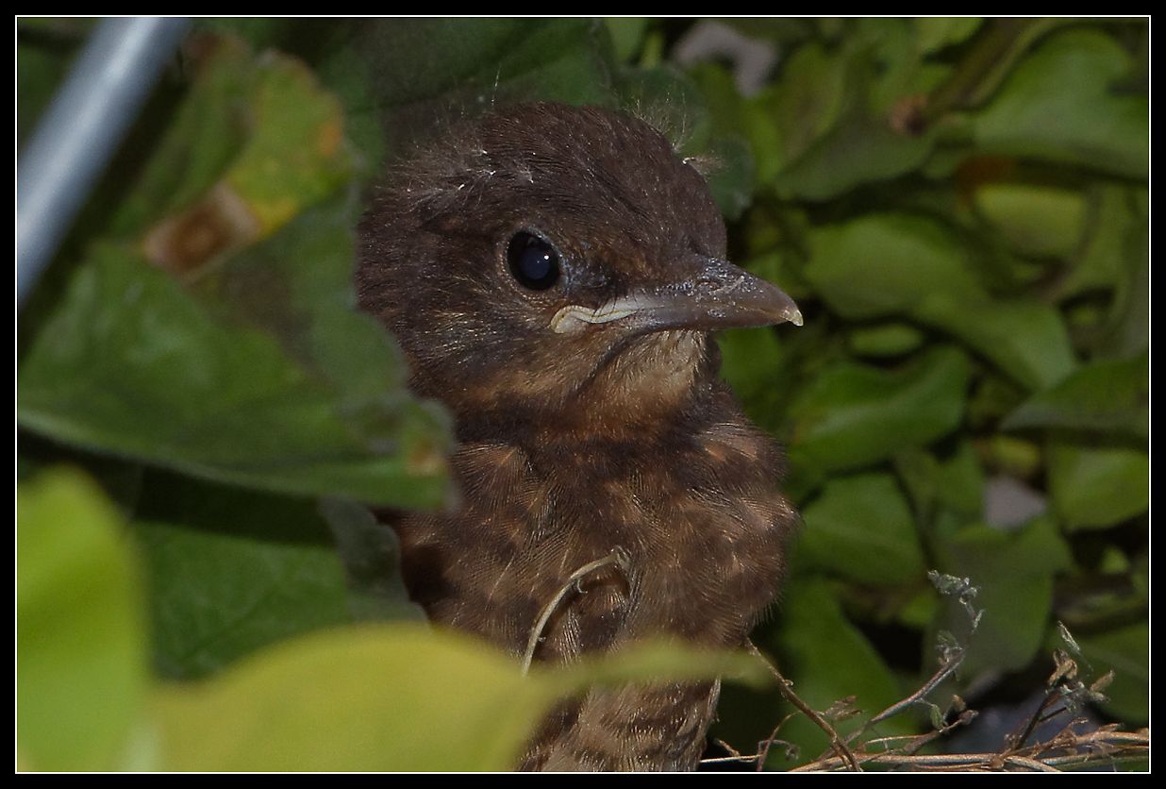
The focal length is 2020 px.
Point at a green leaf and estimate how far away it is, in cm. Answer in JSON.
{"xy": [391, 704], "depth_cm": 18.4}
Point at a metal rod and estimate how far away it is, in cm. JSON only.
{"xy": [84, 132], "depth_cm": 20.4}
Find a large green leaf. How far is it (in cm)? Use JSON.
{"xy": [213, 395], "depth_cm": 21.8}
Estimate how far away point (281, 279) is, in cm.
22.5
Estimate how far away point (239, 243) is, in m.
0.23
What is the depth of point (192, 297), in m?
0.22
